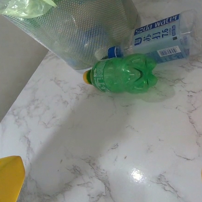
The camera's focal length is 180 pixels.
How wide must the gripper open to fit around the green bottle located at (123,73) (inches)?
2.1 in
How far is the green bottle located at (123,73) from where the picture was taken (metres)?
0.269 m
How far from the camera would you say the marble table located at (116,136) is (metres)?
0.287 m
